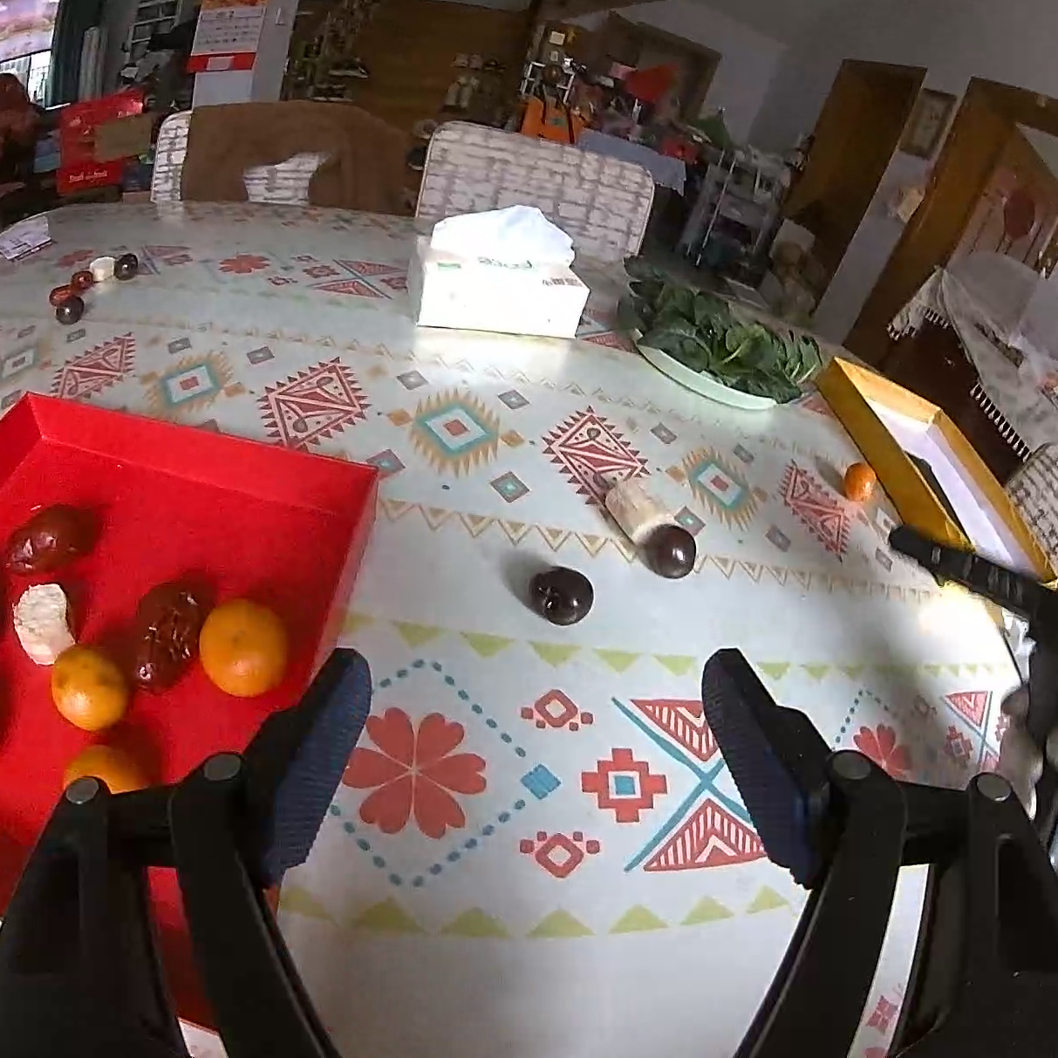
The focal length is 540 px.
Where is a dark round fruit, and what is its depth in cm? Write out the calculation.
Location: (562, 595)
Endpoints: (530, 596), (593, 596)
Size in pixels = 593 - 530 = 63 px
True size: about 2.8 cm
Distance from the camera = focal length * true size / size in pixels = 540 * 2.8 / 63 = 24.0 cm
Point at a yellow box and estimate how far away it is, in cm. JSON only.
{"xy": [847, 386], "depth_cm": 50.5}
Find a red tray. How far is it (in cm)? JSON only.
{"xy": [266, 524], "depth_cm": 23.3}
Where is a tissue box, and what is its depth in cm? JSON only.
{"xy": [454, 292], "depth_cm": 38.2}
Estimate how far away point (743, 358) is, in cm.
43.0
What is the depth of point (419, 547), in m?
0.255
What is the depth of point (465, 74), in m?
2.602
